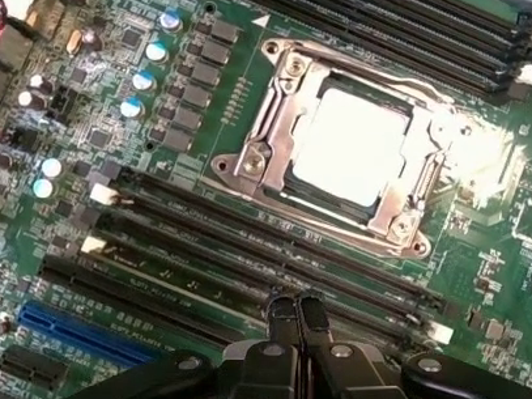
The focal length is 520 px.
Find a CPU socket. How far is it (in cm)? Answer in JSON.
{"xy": [344, 152], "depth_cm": 22.0}
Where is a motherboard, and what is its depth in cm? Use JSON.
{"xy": [222, 139], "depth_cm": 22.5}
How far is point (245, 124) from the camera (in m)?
0.226
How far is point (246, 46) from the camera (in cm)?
22.8
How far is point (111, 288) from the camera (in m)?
0.210
